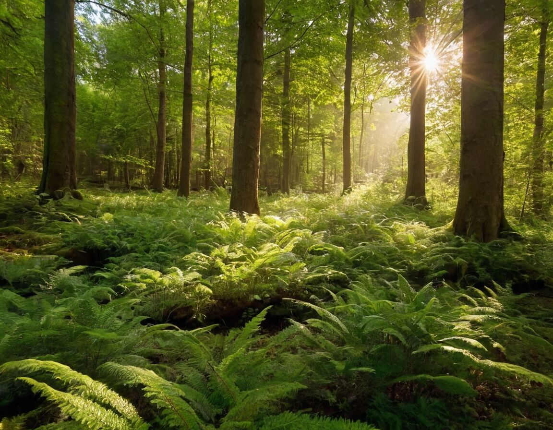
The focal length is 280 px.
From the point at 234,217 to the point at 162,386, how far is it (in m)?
5.15

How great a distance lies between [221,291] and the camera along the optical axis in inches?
141

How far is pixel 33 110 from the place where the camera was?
47.4 feet

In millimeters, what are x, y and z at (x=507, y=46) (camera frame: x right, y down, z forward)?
(8022, -5852, 9867)

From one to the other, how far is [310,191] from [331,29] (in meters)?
19.8

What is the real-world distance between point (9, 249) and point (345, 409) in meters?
5.74

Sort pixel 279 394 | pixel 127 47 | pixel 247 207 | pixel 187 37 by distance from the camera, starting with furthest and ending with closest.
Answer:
pixel 127 47 > pixel 187 37 > pixel 247 207 > pixel 279 394

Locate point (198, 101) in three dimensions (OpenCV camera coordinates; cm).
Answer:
(-489, -704, 1767)

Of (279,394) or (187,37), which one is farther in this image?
(187,37)

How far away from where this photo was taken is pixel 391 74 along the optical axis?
41.4ft

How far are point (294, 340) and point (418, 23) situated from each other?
28.5ft

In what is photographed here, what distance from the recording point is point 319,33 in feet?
38.1

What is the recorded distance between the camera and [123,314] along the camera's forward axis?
2.53m

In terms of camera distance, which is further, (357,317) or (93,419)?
(357,317)

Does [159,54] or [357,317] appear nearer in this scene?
[357,317]

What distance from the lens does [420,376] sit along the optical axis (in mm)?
1717

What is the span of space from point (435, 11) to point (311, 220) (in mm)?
9645

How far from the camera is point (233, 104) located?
58.6ft

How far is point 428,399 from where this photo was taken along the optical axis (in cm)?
187

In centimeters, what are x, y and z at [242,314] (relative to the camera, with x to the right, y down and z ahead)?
(-43, 125, 358)

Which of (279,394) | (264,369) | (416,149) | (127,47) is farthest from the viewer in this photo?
(127,47)

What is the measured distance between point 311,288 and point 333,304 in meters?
0.47

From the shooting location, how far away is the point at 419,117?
9961 mm
